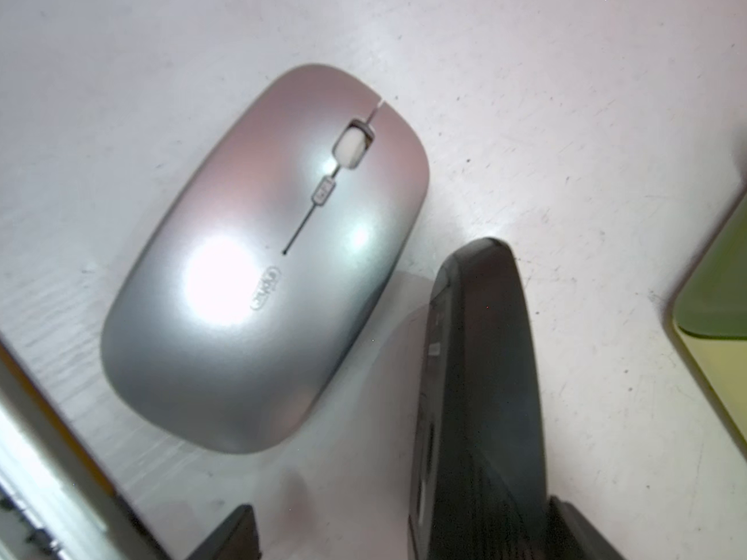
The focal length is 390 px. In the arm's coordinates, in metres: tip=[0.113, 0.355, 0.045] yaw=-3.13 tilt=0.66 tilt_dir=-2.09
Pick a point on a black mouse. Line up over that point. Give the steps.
Black mouse: at (478, 438)
Going straight down, the gripper lands at: (411, 525)
Gap right in the picture ≈ 0.006 m
Gap up in the picture ≈ 0.024 m
Picture right, in the arm's axes = (cos(yaw), sin(yaw)) = (cos(-3.13), sin(-3.13)) = (-1.000, -0.012)
Picture up, in the arm's axes = (-sin(yaw), cos(yaw)) = (0.012, -1.000)
Move = gap right · picture right + gap up · picture up = 0.006 · (-1.000, -0.012) + 0.024 · (0.012, -1.000) = (-0.006, -0.024) m
New position = tip + move = (0.113, 0.355) + (-0.006, -0.024) = (0.107, 0.331) m
Length of the move = √((-0.006)² + (-0.024)²) = 0.025 m
Lined up to begin with (within 0.02 m)? 0.025 ≥ 0.02, so no
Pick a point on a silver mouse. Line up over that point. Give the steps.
Silver mouse: at (268, 260)
Going straight down, the gripper lands at: (411, 525)
Gap right in the picture ≈ -0.035 m
Gap up in the picture ≈ 0.060 m
Picture right, in the arm's axes = (cos(yaw), sin(yaw)) = (cos(-3.13), sin(-3.13)) = (-1.000, -0.012)
Picture up, in the arm's axes = (-sin(yaw), cos(yaw)) = (0.012, -1.000)
Move = gap right · picture right + gap up · picture up = -0.035 · (-1.000, -0.012) + 0.060 · (0.012, -1.000) = (0.036, -0.060) m
New position = tip + move = (0.113, 0.355) + (0.036, -0.060) = (0.149, 0.295) m
Length of the move = √(0.036² + (-0.060)²) = 0.070 m
Lined up to begin with (within 0.02 m)? 0.070 ≥ 0.02, so no
